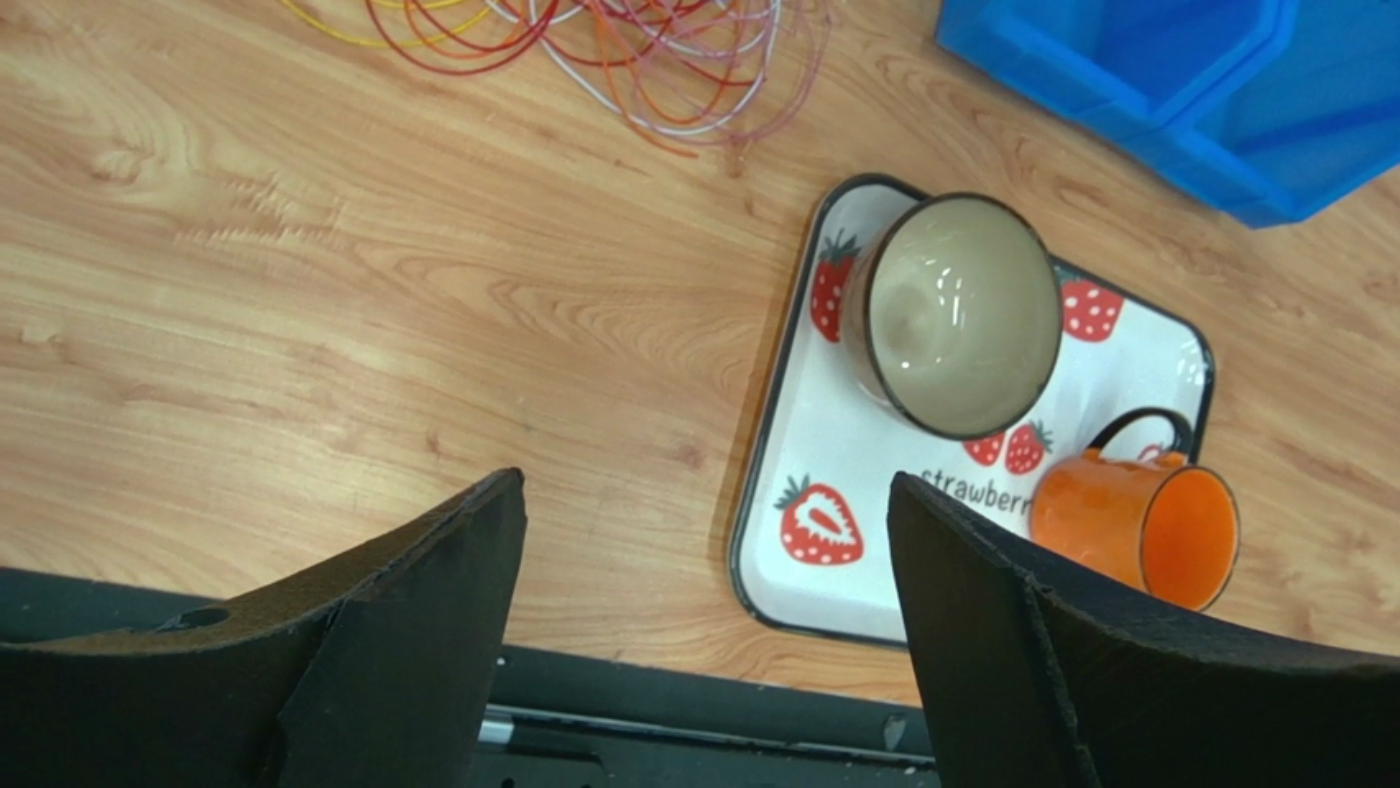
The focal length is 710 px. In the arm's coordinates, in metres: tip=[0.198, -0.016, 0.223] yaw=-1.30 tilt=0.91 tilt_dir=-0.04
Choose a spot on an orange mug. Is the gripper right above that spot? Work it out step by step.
Orange mug: at (1134, 517)
Going straight down, the gripper lands at: (542, 423)
Offset right in the image ≈ 0.321 m
Offset up in the image ≈ -0.052 m
Image right, in the arm's axes = (cos(yaw), sin(yaw)) = (cos(-1.30), sin(-1.30)) = (0.267, -0.964)
Image up, in the arm's axes = (-sin(yaw), cos(yaw)) = (0.964, 0.267)
Move = offset right * image right + offset up * image up = 0.321 * (0.267, -0.964) + (-0.052) * (0.964, 0.267) = (0.036, -0.323) m
New position = tip + move = (0.198, -0.016) + (0.036, -0.323) = (0.234, -0.339) m
Length of the move = sqrt(0.036^2 + (-0.323)^2) = 0.325 m
Lined up (within 0.02 m)? 0.325 >= 0.02, so no
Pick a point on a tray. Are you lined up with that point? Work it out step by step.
Tray: at (833, 444)
Going straight down, the gripper lands at: (542, 423)
Offset right in the image ≈ 0.168 m
Offset up in the image ≈ -0.012 m
Image right, in the arm's axes = (cos(yaw), sin(yaw)) = (cos(-1.30), sin(-1.30)) = (0.267, -0.964)
Image up, in the arm's axes = (-sin(yaw), cos(yaw)) = (0.964, 0.267)
Move = offset right * image right + offset up * image up = 0.168 * (0.267, -0.964) + (-0.012) * (0.964, 0.267) = (0.033, -0.165) m
New position = tip + move = (0.198, -0.016) + (0.033, -0.165) = (0.231, -0.181) m
Length of the move = sqrt(0.033^2 + (-0.165)^2) = 0.168 m
Lined up (within 0.02 m)? 0.168 >= 0.02, so no
